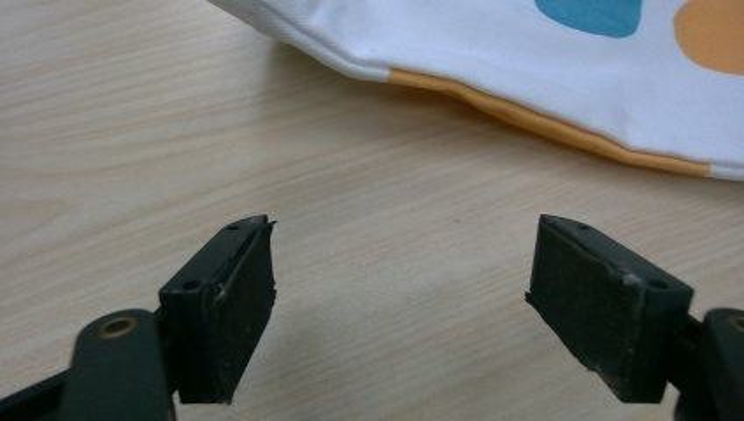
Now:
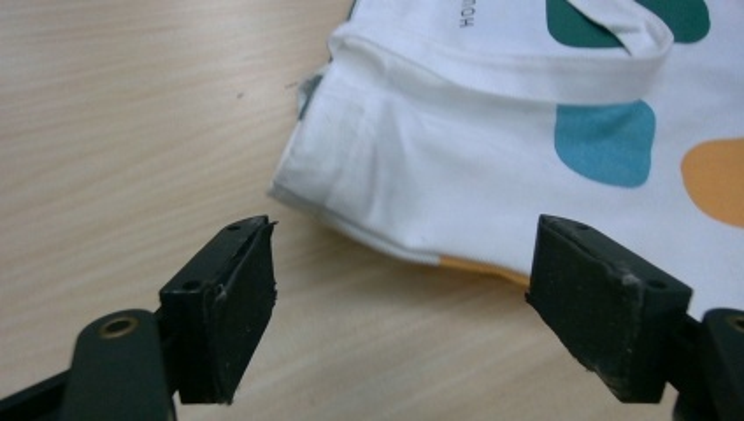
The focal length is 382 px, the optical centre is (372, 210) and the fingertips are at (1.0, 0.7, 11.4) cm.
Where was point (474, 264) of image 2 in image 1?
[429, 77]
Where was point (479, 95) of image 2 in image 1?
out of view
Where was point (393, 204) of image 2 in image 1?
[344, 19]
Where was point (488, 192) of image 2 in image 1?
[456, 31]
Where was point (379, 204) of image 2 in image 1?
[325, 12]
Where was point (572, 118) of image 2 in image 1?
out of view
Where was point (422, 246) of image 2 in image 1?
[370, 57]
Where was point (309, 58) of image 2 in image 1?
out of view
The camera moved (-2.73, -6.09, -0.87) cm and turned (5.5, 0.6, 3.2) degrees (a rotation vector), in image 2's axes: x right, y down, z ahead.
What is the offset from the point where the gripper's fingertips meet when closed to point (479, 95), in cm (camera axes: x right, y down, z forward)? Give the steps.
Same point in image 1: out of view, so can't triangulate
Depth by eye ≈ 21.9 cm
Right of the camera = (x - centre x) × depth / focal length = (479 - 372) × 21.9 / 382 = 6.1 cm
Down from the camera = (y - centre y) × depth / focal length = (95 - 210) × 21.9 / 382 = -6.6 cm
From the fingertips = (right, down, depth) - fingertips = (6.1, -6.6, 21.9) - (1.0, 0.7, 11.4) = (5.1, -7.3, 10.5) cm
Would closing now pinch that exact spot? no
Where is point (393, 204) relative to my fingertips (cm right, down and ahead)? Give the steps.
Same point in image 1: (344, 19)
Lens distortion: small
With the camera's turn undone = (344, 19) rotated by (-5.5, -0.6, -3.2) degrees = (332, 65)
Parallax in y = 65 - 204 = -139 px
Pixels from centre = 65 - 210 = -145 px
Depth = (focal length × move down - pixels from centre × move ahead) / parallax = (382 × (-6.09) - (-145) × (-0.87)) / (-139) = (-2326.38 - 126.15) / (-139) = -2452.53 / (-139) = 17.6 cm
Right of the camera = (x - centre x) × depth / focal length = (393 - 372) × 17.6 / 382 = 1.0 cm
Down from the camera = (y - centre y) × depth / focal length = (204 - 210) × 17.6 / 382 = -0.3 cm
From the fingertips = (right, down, depth) - fingertips = (1.0, -0.3, 17.6) - (1.0, 0.7, 11.4) = (0.0, -1.0, 6.2) cm
Would closing now pinch that exact spot? no
